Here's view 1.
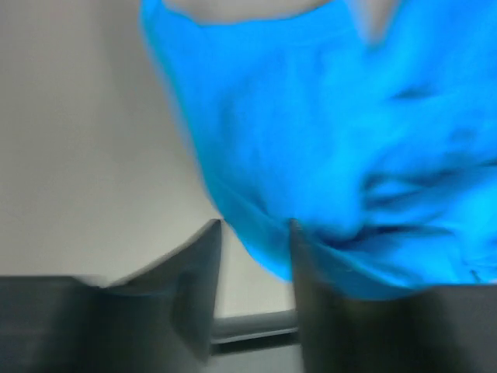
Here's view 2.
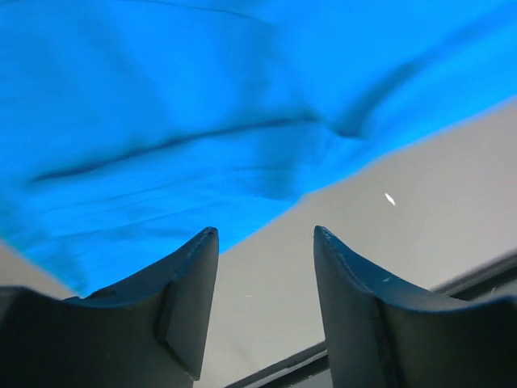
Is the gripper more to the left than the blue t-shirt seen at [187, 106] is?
no
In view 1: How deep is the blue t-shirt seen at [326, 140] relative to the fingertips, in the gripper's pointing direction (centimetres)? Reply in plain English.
Looking down the gripper's axis, the fingertips are behind the blue t-shirt seen at [326, 140] by 8.5cm.
